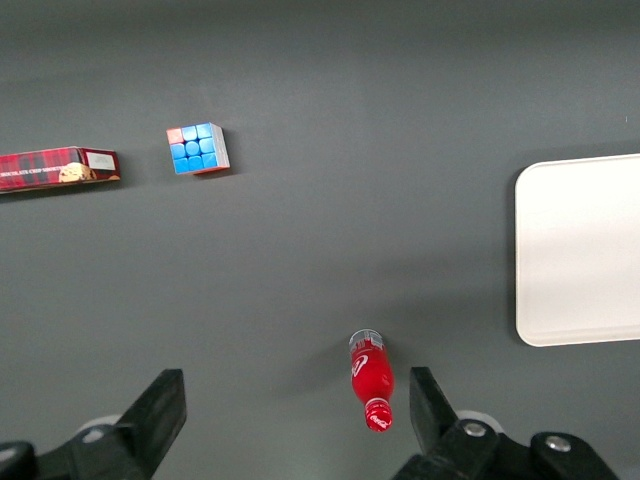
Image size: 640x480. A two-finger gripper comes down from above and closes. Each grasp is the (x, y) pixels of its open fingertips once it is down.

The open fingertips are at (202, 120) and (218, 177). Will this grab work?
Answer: Yes

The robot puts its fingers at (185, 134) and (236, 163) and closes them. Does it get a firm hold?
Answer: No

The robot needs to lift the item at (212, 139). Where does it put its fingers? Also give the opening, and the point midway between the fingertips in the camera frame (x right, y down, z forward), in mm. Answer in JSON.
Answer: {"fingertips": [[197, 118], [207, 181]], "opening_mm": 82, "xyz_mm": [-158, -125, 510]}

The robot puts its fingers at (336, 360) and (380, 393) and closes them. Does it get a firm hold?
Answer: No

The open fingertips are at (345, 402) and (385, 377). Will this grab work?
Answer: No

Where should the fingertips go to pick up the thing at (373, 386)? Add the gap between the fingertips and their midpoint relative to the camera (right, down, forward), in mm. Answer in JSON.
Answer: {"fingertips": [[353, 404], [396, 394]], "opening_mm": 49, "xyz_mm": [58, 172, 431]}

